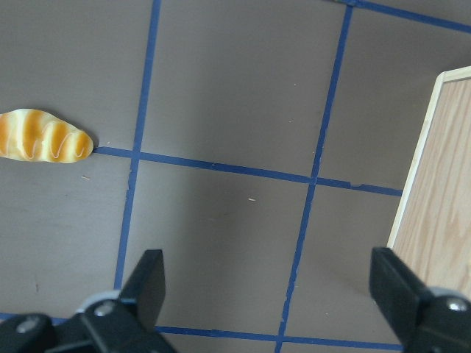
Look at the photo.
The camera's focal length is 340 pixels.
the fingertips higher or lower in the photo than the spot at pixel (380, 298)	higher
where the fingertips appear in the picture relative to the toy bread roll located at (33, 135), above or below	below
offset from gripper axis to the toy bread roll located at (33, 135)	left: 256 millimeters, then up: 34 millimeters
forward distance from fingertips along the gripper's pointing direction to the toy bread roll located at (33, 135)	242 millimeters
